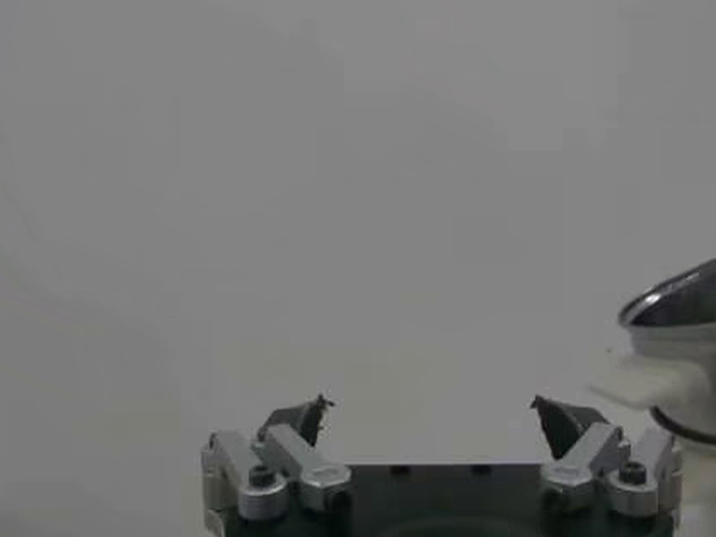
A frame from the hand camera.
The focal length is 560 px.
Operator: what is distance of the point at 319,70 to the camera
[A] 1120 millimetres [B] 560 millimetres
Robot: B
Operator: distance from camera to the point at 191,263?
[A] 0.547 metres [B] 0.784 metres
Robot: A
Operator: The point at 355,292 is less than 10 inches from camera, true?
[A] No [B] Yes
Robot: A
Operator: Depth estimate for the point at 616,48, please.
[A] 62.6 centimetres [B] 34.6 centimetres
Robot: A
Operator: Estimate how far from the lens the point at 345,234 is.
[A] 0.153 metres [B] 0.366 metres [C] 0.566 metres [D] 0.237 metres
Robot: C
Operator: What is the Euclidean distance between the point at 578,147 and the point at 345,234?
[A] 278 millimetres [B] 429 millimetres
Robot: A
